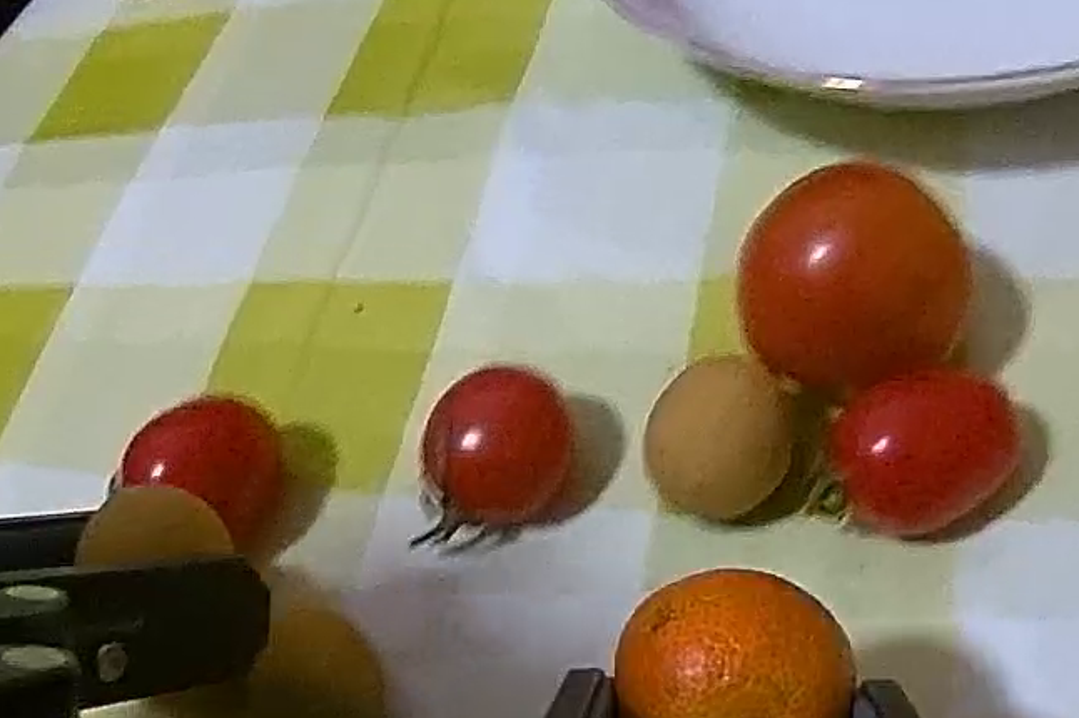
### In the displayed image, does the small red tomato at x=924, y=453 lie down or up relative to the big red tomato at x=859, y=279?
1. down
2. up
1

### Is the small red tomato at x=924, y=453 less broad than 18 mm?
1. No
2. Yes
1

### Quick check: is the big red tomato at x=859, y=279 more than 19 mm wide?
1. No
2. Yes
2

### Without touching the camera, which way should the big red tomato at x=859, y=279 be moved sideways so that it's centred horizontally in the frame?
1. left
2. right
1

